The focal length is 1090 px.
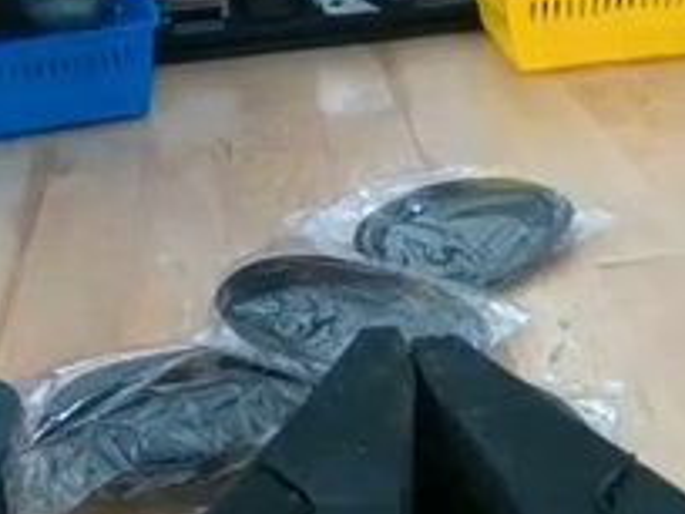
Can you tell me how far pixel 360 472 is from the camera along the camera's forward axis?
7.6 centimetres

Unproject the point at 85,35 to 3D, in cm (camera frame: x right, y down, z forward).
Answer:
(-13.8, -11.9, 57.8)

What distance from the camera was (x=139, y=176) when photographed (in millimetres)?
549

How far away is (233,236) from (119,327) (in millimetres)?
81

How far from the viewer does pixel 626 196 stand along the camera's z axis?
493 millimetres

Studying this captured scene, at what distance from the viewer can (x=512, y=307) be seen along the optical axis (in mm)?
415

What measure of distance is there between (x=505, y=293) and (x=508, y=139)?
0.488ft

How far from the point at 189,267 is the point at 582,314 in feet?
0.532

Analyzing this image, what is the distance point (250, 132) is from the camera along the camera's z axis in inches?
23.17

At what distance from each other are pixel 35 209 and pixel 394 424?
464 millimetres

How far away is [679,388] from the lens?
0.369 m

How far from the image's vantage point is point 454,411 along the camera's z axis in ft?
0.285

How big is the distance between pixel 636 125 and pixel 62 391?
0.338 metres

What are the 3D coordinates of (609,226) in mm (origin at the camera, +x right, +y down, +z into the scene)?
(112, -13, 469)

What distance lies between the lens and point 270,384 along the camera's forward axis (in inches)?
13.52

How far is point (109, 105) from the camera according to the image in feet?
1.982

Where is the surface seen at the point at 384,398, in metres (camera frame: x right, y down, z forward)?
(0.003, 0.011, 0.089)

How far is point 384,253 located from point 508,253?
0.049 m
